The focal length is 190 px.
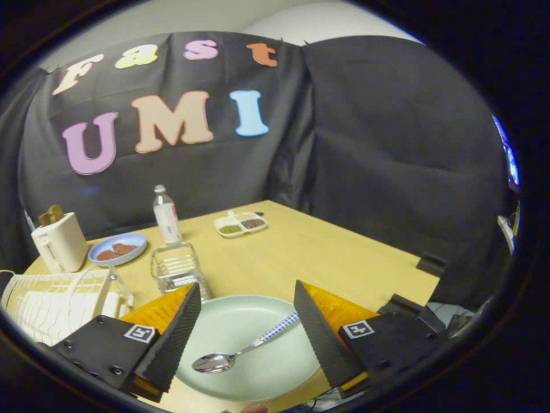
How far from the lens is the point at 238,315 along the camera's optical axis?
0.24 m

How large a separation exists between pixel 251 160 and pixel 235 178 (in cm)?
13.3

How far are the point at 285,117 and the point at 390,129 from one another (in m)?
0.56

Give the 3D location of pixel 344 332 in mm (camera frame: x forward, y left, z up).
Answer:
(63, -35, -65)

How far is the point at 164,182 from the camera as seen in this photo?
736mm

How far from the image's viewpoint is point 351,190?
95.3cm

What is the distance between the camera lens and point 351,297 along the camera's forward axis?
27.5 centimetres

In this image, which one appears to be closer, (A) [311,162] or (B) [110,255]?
(B) [110,255]

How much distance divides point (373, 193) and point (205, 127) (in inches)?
34.93

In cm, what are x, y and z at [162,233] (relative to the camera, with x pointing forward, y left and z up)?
(47.1, 32.6, -9.0)

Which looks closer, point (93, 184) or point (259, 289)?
point (259, 289)

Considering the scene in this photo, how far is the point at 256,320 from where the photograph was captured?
0.752 feet

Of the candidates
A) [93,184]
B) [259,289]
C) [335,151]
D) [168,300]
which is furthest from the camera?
[335,151]

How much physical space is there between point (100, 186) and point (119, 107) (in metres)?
0.43

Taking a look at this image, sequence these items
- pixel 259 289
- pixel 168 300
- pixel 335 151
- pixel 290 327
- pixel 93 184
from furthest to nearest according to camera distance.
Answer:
pixel 335 151 → pixel 93 184 → pixel 259 289 → pixel 290 327 → pixel 168 300

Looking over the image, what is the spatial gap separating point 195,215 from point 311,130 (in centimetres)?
87.3

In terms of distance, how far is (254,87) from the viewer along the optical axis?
2.719 ft

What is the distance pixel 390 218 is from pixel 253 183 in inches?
28.16

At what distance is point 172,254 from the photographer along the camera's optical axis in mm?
437

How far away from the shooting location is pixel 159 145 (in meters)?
0.68

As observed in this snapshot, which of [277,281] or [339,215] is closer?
[277,281]

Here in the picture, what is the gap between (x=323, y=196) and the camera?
1.11 metres

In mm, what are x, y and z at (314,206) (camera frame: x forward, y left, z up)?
(1177, -255, -1)
